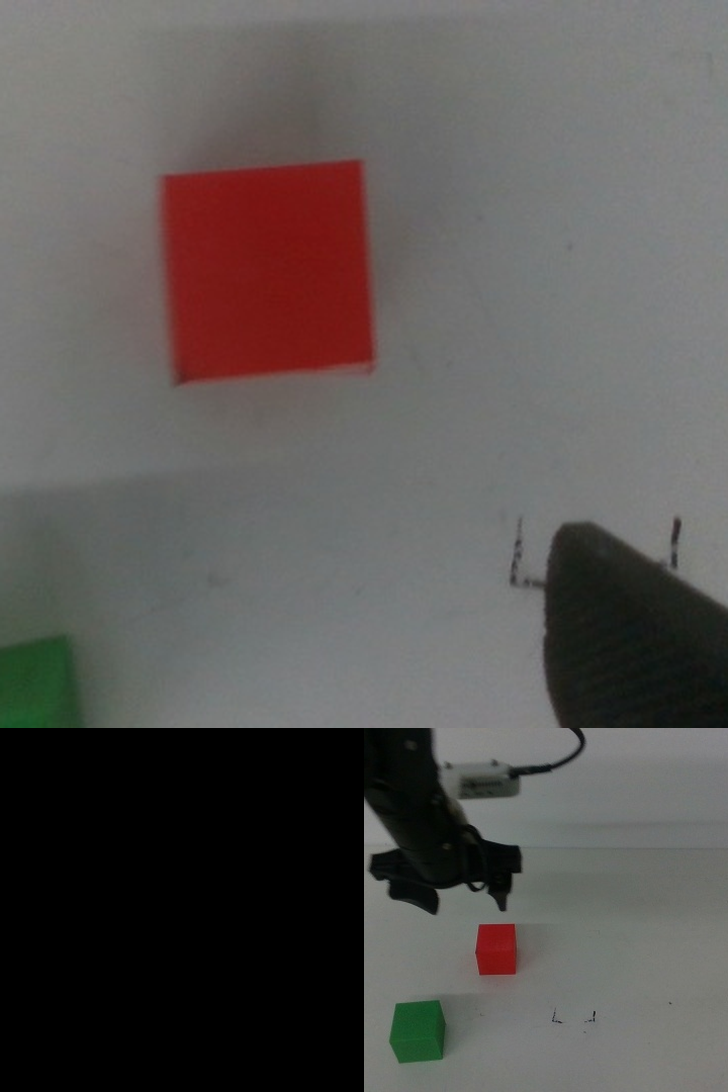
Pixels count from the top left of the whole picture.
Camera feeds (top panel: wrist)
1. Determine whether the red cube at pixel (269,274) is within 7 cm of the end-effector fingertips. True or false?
false
